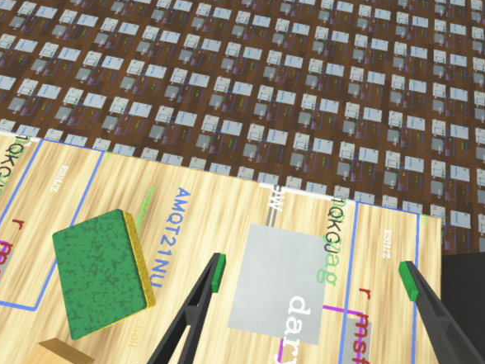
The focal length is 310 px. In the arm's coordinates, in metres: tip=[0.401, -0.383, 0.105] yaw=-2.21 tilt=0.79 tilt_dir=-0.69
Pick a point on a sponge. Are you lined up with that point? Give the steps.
Sponge: at (101, 272)
Going straight down, the gripper lands at: (283, 267)
Gap right in the picture ≈ -0.157 m
Gap up in the picture ≈ -0.011 m
Picture right, in the arm's axes = (cos(yaw), sin(yaw)) = (cos(-2.21), sin(-2.21)) = (-0.597, -0.803)
Picture up, in the arm's axes = (-sin(yaw), cos(yaw)) = (0.803, -0.597)
Move = gap right × picture right + gap up × picture up = -0.157 × (-0.597, -0.803) + (-0.011) × (0.803, -0.597) = (0.085, 0.133) m
Target = tip + move = (0.401, -0.383) + (0.085, 0.133) = (0.486, -0.250) m
Length of the move = √(0.085² + 0.133²) = 0.158 m
Lined up (within 0.02 m)? 0.158 ≥ 0.02, so no
